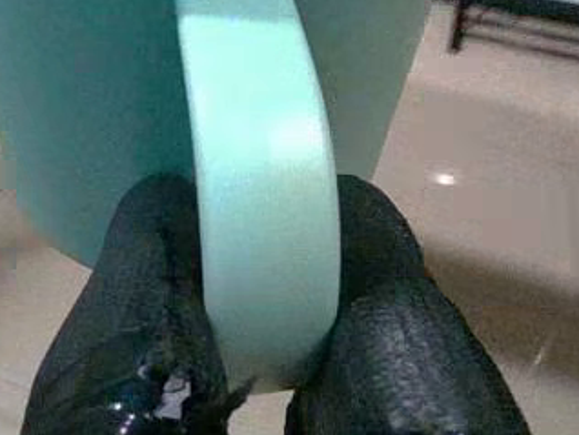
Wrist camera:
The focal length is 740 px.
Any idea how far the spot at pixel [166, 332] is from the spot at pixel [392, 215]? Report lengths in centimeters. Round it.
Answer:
roughly 3 centimeters
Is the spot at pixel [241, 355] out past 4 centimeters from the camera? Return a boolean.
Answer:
true
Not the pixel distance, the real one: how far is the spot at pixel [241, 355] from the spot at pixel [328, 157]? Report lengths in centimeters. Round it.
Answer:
roughly 2 centimeters
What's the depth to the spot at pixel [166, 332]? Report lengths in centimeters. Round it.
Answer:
roughly 6 centimeters
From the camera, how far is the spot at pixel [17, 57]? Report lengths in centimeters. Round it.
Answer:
roughly 9 centimeters
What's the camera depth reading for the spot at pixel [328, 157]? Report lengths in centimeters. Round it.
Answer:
roughly 7 centimeters
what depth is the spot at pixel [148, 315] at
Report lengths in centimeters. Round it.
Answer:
roughly 6 centimeters
